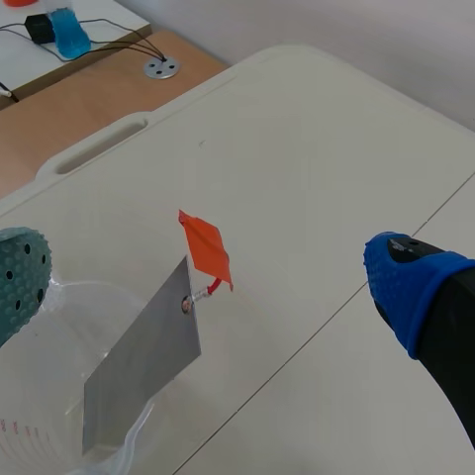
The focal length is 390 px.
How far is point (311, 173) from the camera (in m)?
0.353
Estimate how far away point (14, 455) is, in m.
0.237
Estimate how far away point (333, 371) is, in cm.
25.9
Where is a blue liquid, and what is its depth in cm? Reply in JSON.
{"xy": [71, 39], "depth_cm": 80.4}
